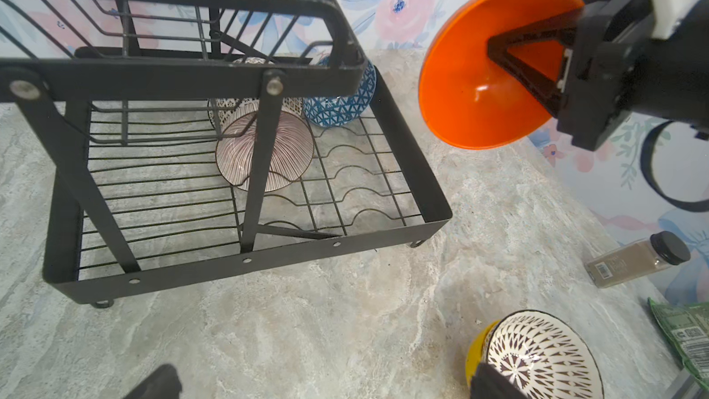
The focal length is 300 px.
<question>Where would the plain orange bowl located at (475, 70) land, bottom or top, once the image is given a quarter-turn clockwise?</question>
<answer>bottom</answer>
<question>Suppose you trimmed away the left half of the picture. Would most of the yellow bowl located at (477, 350) remain?</question>
<answer>yes</answer>
